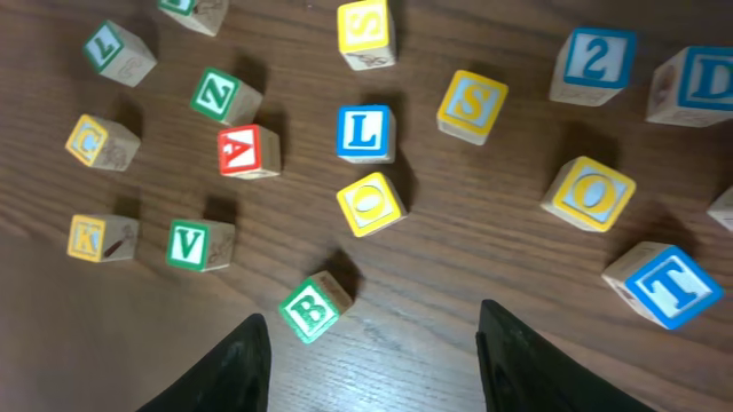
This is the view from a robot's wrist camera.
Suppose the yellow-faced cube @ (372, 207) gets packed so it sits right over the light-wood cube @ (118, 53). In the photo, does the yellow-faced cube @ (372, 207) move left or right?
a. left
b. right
a. left
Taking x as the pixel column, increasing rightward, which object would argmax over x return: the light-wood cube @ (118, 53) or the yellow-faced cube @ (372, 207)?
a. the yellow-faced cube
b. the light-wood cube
a. the yellow-faced cube
